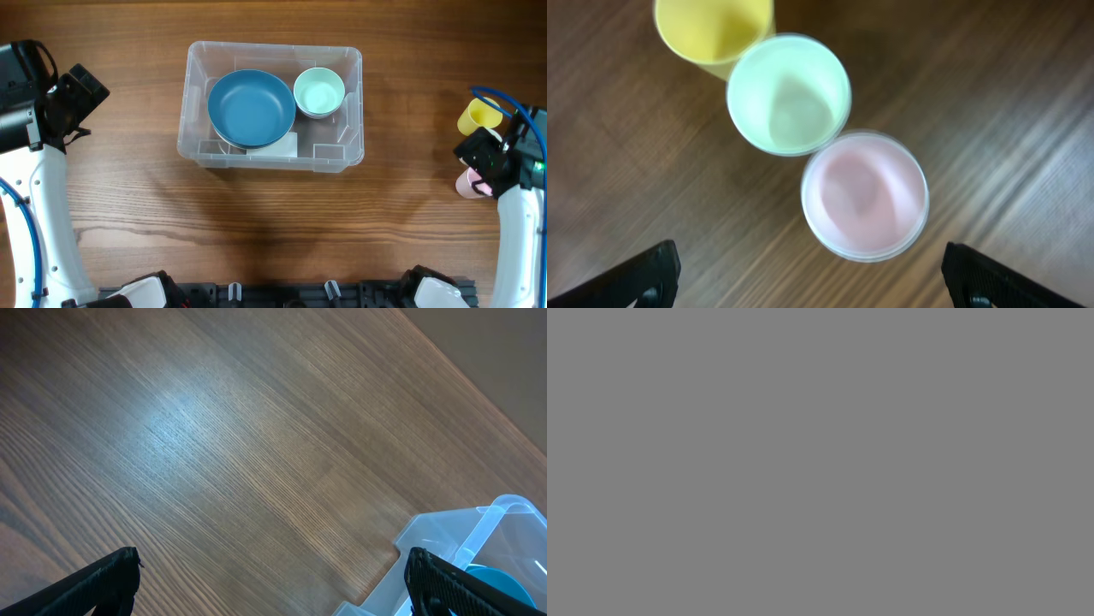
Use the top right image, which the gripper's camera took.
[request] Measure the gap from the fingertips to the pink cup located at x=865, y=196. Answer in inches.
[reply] 6.2 in, roughly.
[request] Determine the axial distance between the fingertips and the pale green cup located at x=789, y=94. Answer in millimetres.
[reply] Looks like 182 mm.
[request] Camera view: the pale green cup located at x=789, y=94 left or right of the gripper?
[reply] Easy: left.
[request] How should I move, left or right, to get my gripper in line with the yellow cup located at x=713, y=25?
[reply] Looks like left.
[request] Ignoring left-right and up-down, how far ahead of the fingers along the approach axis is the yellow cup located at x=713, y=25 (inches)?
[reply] Estimated 7.4 in.
